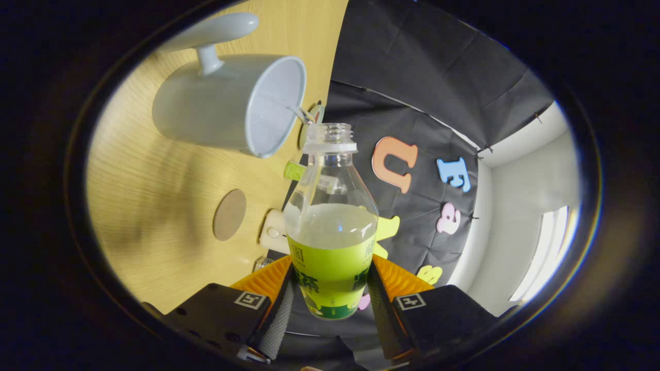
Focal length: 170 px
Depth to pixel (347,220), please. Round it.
9cm
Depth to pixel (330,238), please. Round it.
9cm
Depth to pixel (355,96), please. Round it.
85cm
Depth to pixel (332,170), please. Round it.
9cm
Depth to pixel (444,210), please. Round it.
93cm
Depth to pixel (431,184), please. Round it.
92cm
